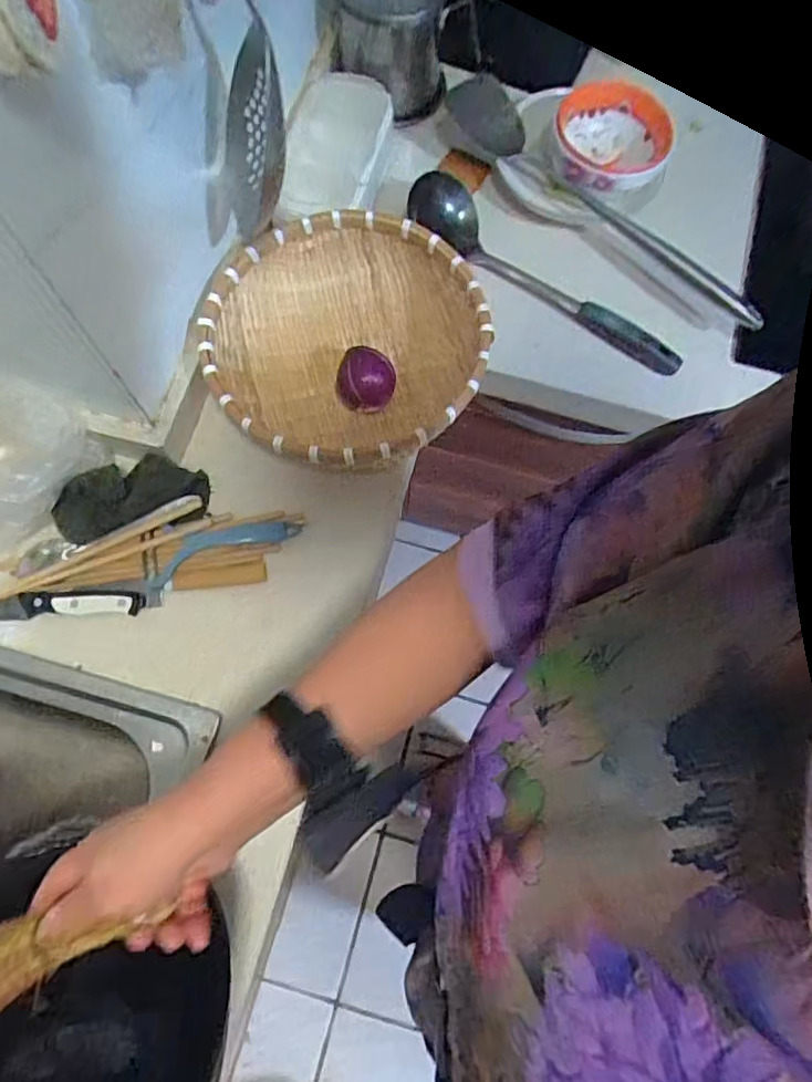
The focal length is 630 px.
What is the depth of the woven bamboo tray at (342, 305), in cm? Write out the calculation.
Edge pixels: (194, 335), (493, 335)
Actual size ≈ 29.8 cm
Apparent size = 493 − 194 = 299 px
Distance = focal length × actual size ÷ apparent size = 630 × 29.8 ÷ 299 = 62.8 cm
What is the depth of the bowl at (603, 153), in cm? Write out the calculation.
Edge pixels: (554, 115), (666, 164)
Actual size ≈ 14.0 cm
Apparent size = √((666 − 554)² + (164 − 115)²) = 122 px
Distance = focal length × actual size ÷ apparent size = 630 × 14.0 ÷ 122 = 72.3 cm
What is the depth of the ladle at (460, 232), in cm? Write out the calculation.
Edge pixels: (413, 183), (677, 373)
Actual size ≈ 35.4 cm
Apparent size = √((677 − 413)² + (373 − 183)²) = 325 px
Distance = focal length × actual size ÷ apparent size = 630 × 35.4 ÷ 325 = 68.6 cm
